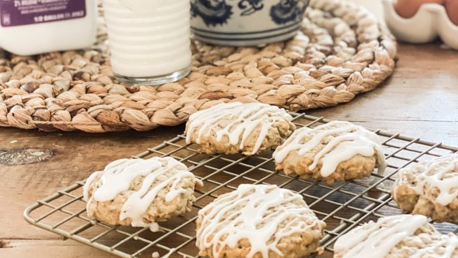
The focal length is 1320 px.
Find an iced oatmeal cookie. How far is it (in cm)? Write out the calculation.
Pixel: (258, 227)
Edges: (197, 228), (323, 225)
Size in the image = sqrt((323 - 197)**2 + (228 - 225)**2) = 126 px
Physical size ~ 7.4 cm
Distance = focal length * physical size / size in the image = 1320 * 7.4 / 126 = 77.5 cm
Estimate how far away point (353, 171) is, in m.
0.838
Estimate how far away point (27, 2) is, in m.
1.078
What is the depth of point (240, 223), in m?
0.774
